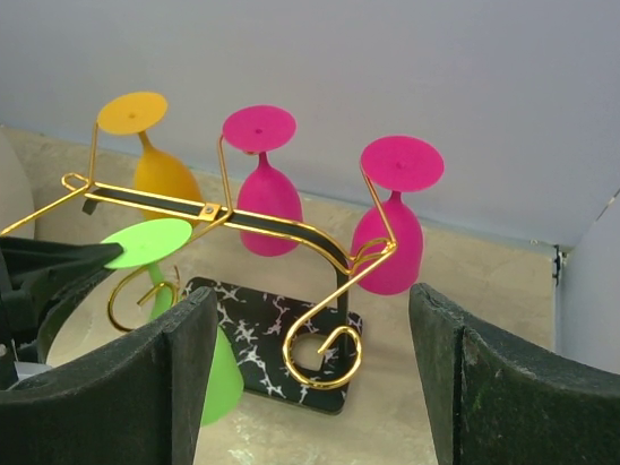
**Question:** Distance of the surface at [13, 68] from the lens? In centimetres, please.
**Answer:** 80.7 cm

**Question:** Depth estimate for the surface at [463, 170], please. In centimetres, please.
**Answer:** 66.3 cm

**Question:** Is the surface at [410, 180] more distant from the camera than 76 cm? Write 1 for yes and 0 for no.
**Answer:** 0

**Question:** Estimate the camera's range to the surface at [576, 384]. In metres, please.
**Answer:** 0.065 m

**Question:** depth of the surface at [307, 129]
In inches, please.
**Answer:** 27.6 in

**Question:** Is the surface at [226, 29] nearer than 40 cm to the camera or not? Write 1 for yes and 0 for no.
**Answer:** 0

